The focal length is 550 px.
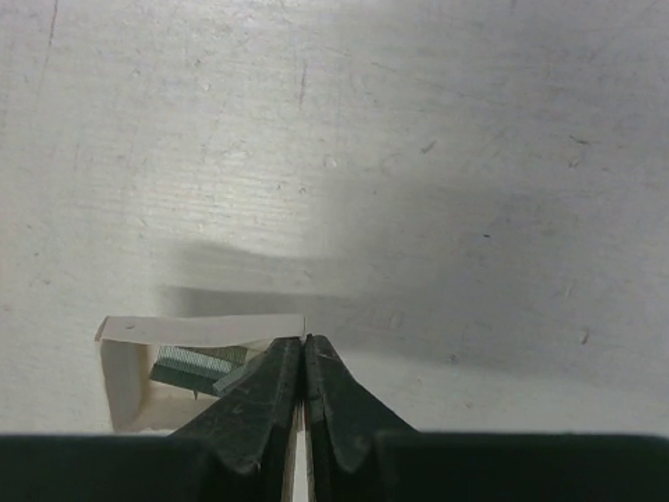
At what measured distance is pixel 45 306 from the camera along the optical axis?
17.7cm

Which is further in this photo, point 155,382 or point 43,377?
point 43,377

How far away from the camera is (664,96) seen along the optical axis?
13.3 centimetres

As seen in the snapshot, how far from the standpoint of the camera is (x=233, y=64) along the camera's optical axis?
0.465 feet

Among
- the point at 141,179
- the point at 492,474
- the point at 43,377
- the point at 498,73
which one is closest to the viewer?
the point at 492,474

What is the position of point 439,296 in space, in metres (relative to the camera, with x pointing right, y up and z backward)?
(0.030, -0.013, -0.159)

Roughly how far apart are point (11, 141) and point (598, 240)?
166mm

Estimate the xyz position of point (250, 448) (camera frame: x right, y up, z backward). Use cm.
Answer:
(-1.1, -2.6, -7.1)

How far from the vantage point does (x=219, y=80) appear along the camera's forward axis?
0.14 m

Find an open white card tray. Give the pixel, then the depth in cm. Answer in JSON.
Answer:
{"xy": [204, 326], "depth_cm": 14.4}

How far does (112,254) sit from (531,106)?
12.6cm

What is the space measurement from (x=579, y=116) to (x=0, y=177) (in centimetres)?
16.2

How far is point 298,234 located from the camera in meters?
0.16

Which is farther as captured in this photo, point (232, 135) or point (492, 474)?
point (232, 135)

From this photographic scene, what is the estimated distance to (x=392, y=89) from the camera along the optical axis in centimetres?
14.0

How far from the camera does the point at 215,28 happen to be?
0.14 meters

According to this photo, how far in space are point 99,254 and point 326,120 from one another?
0.269 ft

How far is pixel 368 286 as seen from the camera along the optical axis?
0.526 feet
